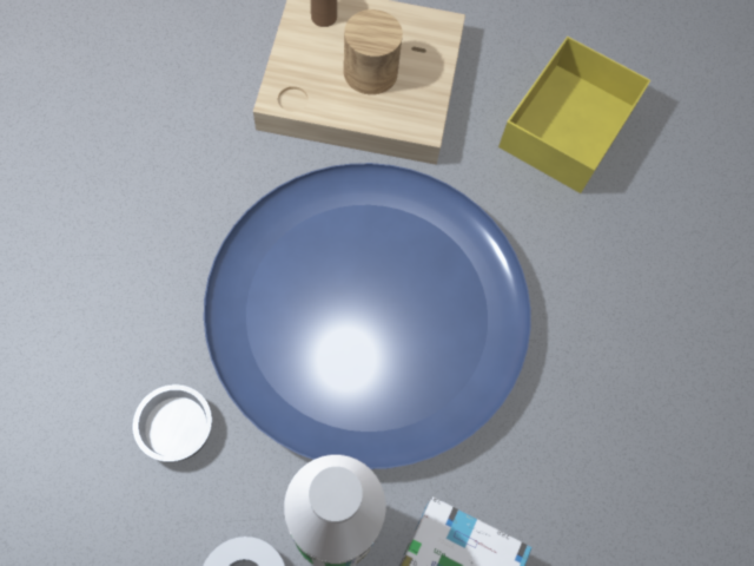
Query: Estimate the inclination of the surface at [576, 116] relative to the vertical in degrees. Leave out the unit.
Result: 90
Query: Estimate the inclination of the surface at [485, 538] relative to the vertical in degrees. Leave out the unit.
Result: 90
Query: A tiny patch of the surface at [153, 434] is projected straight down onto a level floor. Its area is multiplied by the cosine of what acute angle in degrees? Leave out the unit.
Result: 1
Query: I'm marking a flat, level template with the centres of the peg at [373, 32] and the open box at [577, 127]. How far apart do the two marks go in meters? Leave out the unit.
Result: 0.193
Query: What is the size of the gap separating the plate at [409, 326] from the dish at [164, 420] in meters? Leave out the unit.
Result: 0.017
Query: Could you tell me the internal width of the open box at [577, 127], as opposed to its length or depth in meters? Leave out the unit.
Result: 0.085
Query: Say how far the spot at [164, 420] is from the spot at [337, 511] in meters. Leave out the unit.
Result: 0.239
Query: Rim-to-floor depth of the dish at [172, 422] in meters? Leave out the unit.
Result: 0.015
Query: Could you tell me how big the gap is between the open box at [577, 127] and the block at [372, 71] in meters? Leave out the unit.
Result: 0.054
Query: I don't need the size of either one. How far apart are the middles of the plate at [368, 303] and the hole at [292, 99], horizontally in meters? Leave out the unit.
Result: 0.208
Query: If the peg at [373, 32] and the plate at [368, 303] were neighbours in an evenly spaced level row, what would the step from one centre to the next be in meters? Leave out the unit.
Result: 0.228
